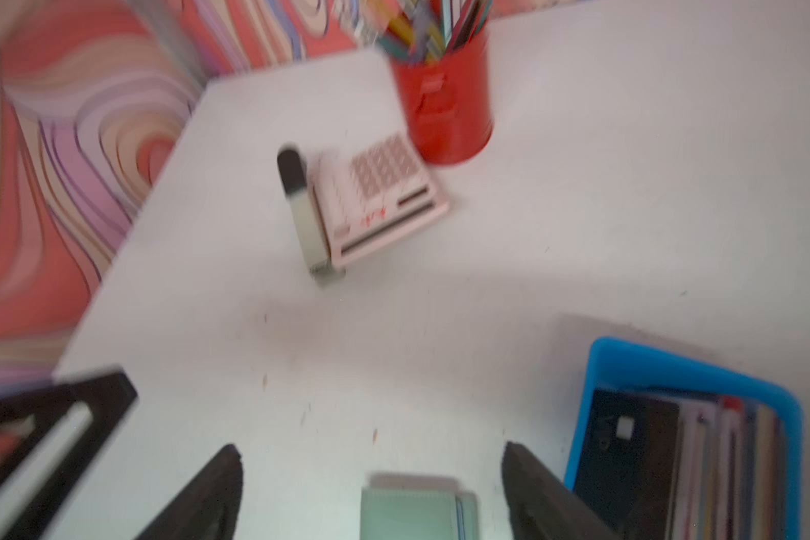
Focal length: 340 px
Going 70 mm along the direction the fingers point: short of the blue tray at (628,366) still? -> yes
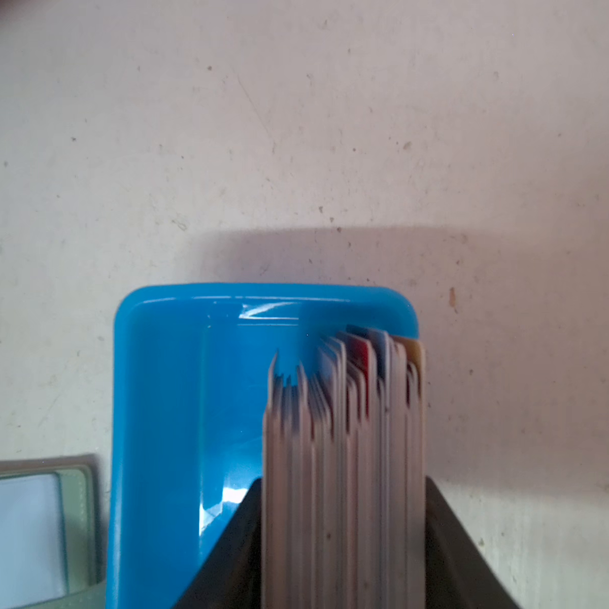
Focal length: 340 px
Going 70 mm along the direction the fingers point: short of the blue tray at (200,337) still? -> no
